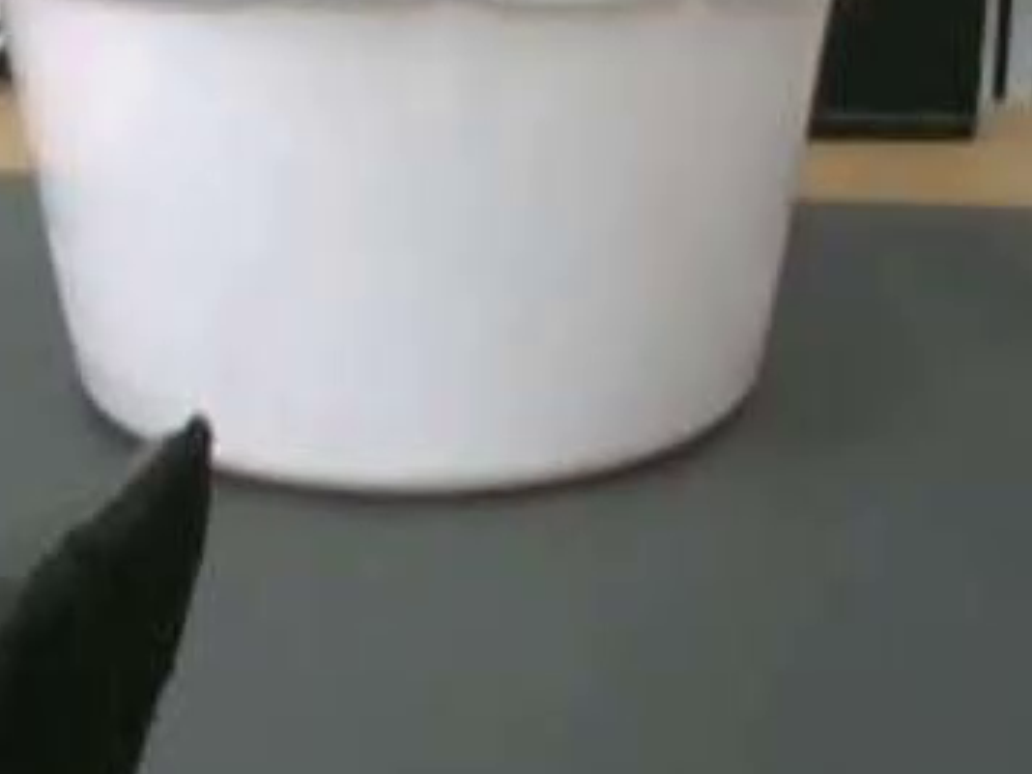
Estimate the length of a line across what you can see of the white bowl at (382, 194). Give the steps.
Real size: about 18.4 cm
Edges: (42, 199), (796, 189)
Size in pixels = sqrt((796 - 42)^2 + (199 - 189)^2) = 754 px
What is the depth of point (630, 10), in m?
0.30
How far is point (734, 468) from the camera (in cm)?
36.1
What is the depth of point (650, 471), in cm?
35.5
